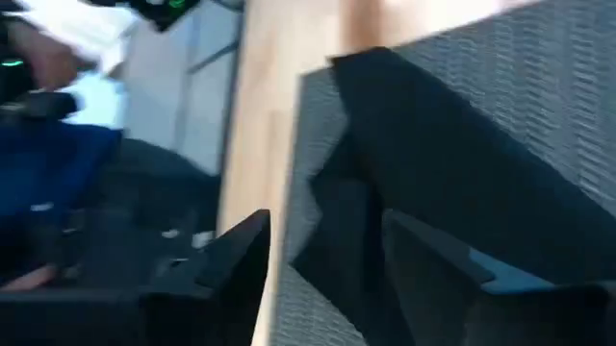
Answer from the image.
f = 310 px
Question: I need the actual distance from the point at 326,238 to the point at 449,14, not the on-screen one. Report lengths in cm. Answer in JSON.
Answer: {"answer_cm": 19}

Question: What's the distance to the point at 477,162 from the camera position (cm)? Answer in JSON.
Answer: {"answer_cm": 18}

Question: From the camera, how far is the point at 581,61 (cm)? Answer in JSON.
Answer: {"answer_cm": 17}

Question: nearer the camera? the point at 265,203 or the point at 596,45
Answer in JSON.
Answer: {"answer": "point at 596,45"}

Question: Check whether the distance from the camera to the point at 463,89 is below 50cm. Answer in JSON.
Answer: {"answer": true}

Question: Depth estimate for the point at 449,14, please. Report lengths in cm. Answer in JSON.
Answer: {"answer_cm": 22}

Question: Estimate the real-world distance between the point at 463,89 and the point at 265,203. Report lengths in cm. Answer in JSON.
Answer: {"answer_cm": 20}

